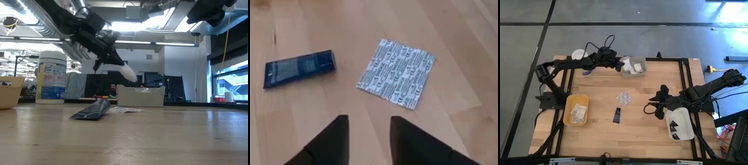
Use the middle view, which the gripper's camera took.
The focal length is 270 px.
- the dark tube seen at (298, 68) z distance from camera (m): 0.359
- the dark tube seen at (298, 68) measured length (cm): 10.2
